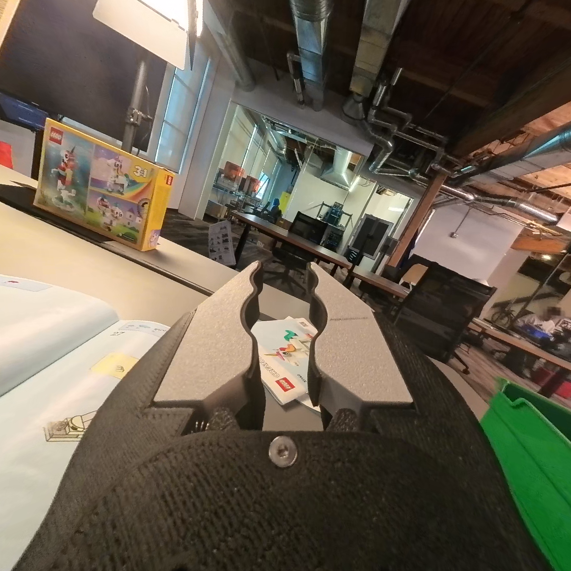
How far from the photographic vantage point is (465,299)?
167.5 centimetres

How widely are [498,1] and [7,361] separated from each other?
12.016 ft

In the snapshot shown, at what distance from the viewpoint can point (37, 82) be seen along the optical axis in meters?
1.19

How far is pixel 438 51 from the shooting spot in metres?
3.06

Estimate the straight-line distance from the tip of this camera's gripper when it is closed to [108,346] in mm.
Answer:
157

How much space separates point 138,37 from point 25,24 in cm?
121.1

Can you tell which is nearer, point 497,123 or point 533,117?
point 533,117

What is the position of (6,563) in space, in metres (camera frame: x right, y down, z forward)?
(-0.100, 0.100, 0.086)

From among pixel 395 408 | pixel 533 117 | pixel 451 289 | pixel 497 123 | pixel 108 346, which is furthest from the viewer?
pixel 497 123

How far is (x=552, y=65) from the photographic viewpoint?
2.46 metres

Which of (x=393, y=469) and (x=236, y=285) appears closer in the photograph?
(x=393, y=469)

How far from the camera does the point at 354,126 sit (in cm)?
444.4

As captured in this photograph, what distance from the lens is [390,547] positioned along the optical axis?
0.127 ft

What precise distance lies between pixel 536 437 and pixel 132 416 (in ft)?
0.76

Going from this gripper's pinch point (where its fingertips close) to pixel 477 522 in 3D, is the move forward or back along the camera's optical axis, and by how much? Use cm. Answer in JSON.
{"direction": "back", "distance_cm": 11.2}

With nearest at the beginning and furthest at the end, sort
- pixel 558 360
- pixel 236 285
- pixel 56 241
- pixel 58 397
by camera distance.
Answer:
pixel 236 285, pixel 58 397, pixel 56 241, pixel 558 360

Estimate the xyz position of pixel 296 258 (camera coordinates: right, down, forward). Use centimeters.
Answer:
(13.1, -32.1, 289.1)

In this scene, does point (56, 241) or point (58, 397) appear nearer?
point (58, 397)

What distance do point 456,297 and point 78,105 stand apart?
2668mm

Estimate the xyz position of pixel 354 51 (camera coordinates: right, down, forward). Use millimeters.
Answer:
(930, -3177, 3249)

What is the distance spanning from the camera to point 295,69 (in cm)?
381.6

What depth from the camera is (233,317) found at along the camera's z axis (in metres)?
0.09

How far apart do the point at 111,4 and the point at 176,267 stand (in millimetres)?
572

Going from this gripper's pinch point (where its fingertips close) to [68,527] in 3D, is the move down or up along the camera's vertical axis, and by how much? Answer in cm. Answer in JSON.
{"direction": "down", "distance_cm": 5.7}

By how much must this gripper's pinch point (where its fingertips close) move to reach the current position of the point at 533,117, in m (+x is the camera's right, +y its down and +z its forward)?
(2.770, -1.854, 2.517)

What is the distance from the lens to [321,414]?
22.4cm

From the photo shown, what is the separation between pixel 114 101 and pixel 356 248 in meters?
1.97
